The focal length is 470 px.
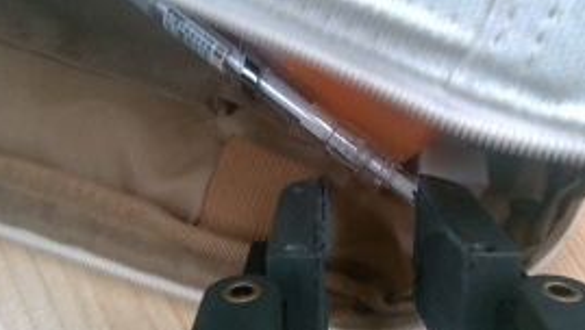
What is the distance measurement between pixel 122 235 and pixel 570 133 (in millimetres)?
103

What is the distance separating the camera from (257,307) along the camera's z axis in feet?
0.217

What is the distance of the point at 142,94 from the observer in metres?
0.139

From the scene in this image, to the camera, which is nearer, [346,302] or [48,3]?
[346,302]

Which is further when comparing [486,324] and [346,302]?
[346,302]

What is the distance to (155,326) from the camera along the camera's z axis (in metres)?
0.120

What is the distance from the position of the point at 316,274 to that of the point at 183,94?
0.269 feet

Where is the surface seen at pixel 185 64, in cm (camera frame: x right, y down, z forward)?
(-3.0, -2.9, 14.0)

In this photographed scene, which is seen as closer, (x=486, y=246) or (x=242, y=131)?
(x=486, y=246)

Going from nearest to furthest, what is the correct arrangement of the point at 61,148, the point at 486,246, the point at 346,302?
1. the point at 486,246
2. the point at 346,302
3. the point at 61,148

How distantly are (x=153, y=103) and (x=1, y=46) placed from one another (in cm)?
4.8

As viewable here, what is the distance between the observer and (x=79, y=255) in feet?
0.398

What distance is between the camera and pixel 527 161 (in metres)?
0.120

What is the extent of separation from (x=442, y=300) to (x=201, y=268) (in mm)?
63

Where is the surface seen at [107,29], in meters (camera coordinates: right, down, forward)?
(-0.054, -0.040, 0.145)

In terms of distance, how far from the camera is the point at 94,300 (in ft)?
0.403

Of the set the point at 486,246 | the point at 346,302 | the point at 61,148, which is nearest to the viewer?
the point at 486,246

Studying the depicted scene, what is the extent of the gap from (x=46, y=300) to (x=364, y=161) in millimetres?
88

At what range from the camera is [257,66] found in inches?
5.12

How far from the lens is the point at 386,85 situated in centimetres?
7.1

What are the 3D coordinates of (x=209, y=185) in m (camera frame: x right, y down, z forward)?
(-0.021, 0.005, 0.123)

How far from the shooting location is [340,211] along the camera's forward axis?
0.122m
